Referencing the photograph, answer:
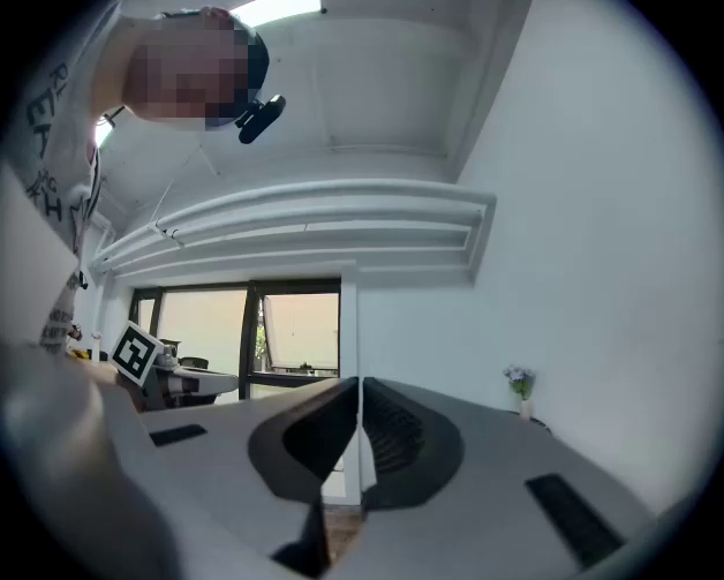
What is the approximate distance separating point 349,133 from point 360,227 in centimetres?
136.3

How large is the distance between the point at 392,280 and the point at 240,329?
1.49 meters

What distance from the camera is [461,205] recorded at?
113.7 cm

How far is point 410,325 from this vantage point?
119.1cm

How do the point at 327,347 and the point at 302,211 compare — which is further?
the point at 327,347

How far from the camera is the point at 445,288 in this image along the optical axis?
4.209 ft

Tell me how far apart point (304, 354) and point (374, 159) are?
2.21 meters

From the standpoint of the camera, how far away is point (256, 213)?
42.95 inches

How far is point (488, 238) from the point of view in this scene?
3.459ft

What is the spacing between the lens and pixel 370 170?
5.393 feet

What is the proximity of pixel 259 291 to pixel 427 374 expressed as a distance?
1600mm

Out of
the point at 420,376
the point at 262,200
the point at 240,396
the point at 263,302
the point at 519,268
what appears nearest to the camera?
the point at 519,268

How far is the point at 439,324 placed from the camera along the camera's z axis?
119.1 centimetres

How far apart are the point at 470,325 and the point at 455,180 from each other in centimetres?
155.6

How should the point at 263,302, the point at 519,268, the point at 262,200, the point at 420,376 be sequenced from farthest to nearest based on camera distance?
the point at 263,302
the point at 420,376
the point at 262,200
the point at 519,268

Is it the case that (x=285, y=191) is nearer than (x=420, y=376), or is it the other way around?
(x=285, y=191)

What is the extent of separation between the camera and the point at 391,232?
1.34 metres

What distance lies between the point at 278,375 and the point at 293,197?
1.36 metres

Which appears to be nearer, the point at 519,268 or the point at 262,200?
the point at 519,268

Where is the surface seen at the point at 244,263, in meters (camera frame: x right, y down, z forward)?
(-1.022, -0.230, 1.344)

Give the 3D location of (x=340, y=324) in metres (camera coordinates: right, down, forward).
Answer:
(-0.144, 0.234, 1.153)

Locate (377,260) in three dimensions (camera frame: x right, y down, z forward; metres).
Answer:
(0.124, -0.239, 1.362)

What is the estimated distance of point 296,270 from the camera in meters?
1.37
